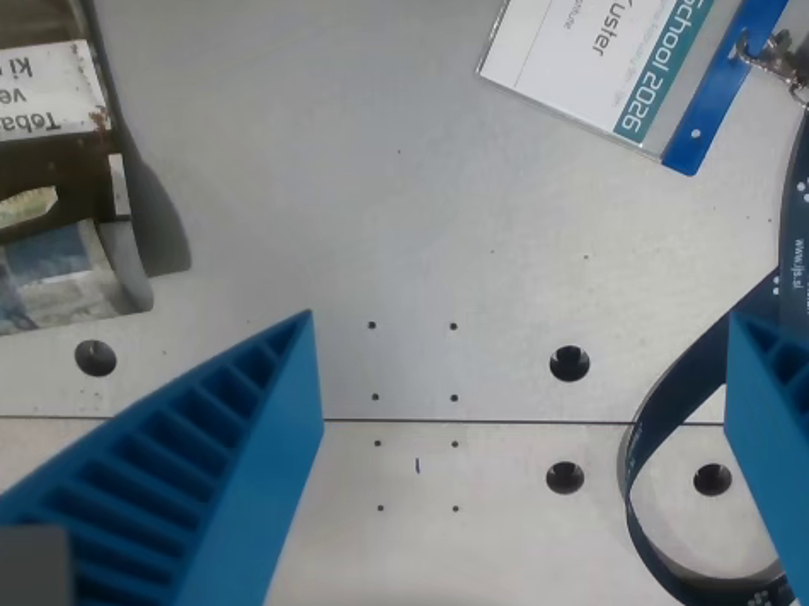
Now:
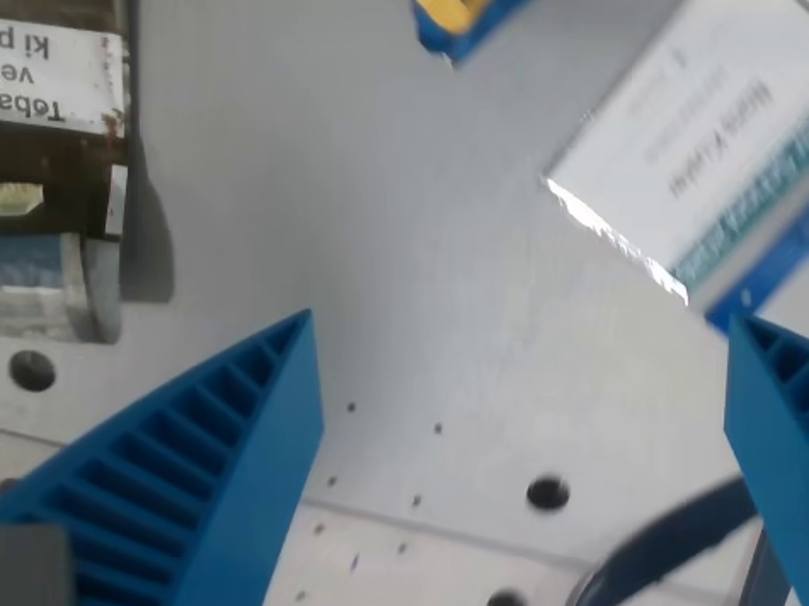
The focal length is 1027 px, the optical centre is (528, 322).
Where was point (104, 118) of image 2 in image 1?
[92, 116]
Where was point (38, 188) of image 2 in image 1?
[51, 189]
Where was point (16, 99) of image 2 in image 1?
[16, 119]
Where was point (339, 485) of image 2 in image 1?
[382, 398]
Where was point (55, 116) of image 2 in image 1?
[51, 125]
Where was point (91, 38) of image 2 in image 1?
[62, 48]
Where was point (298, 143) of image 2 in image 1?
[258, 95]
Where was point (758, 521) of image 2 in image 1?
hidden
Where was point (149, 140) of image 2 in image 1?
[133, 125]
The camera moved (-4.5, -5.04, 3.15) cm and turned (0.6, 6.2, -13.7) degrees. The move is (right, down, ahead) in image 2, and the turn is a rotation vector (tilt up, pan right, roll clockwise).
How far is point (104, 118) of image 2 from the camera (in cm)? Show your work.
Match in image 1: (92, 116)
Lens distortion: small
With the camera's turn undone = (92, 116) rotated by (-0.6, -6.2, 13.7) degrees = (21, 1)
Shift in y = 1 - 118 = -117 px
Pixels from centre = 1 - 322 = -321 px
Depth = (focal length * move down - pixels from centre * move ahead) / shift = (1027 * (-5.04) - (-321) * 3.15) / (-117) = (-5176.08 - (-1011.15)) / (-117) = -4164.93 / (-117) = 35.6 cm
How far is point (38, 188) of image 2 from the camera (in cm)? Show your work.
Match in image 1: (51, 189)
Lens distortion: small
With the camera's turn undone = (51, 189) rotated by (-0.6, -6.2, 13.7) degrees = (-42, 64)
Shift in y = 64 - 188 = -124 px
Pixels from centre = 64 - 322 = -258 px
Depth = (focal length * move down - pixels from centre * move ahead) / shift = (1027 * (-5.04) - (-258) * 3.15) / (-124) = (-5176.08 - (-812.7)) / (-124) = -4363.38 / (-124) = 35.2 cm
